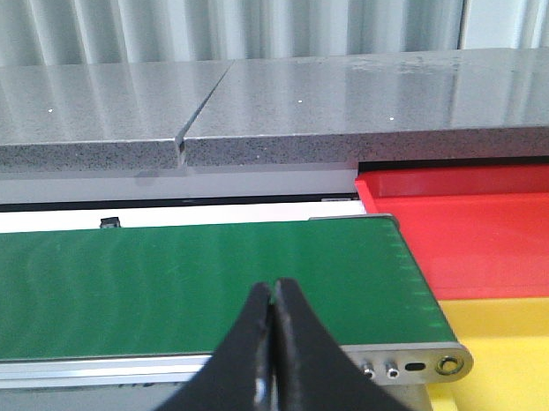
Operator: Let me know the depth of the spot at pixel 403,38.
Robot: approximately 102.3 centimetres
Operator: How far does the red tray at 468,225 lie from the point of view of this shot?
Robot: approximately 49.9 centimetres
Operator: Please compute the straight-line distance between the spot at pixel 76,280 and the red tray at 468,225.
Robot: approximately 40.7 centimetres
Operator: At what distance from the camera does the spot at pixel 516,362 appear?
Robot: approximately 32.3 centimetres
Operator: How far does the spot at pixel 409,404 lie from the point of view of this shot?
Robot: approximately 26.0 centimetres
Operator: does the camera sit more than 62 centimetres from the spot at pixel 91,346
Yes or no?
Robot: no
